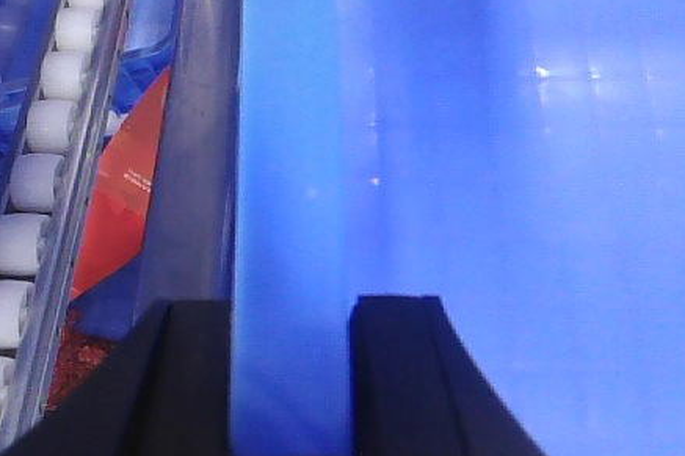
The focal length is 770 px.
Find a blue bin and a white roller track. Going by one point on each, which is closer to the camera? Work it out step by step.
Blue bin: at (503, 176), depth ~ 28.4 cm
White roller track: at (35, 191), depth ~ 40.6 cm
Compare the depths: 28.4 < 40.6
Answer: blue bin
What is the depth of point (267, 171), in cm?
12.7
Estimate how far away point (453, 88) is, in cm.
30.2
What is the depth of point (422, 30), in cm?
31.5
